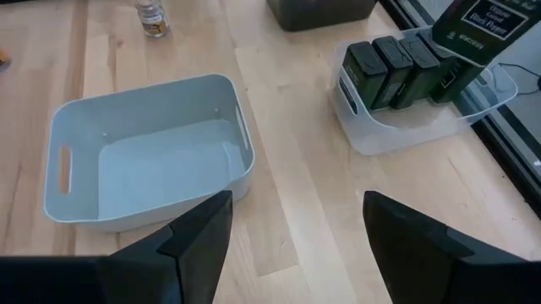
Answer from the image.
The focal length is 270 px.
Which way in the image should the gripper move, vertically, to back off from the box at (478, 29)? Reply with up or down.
Down
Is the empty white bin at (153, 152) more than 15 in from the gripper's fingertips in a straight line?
No
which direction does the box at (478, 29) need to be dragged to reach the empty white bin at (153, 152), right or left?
Left
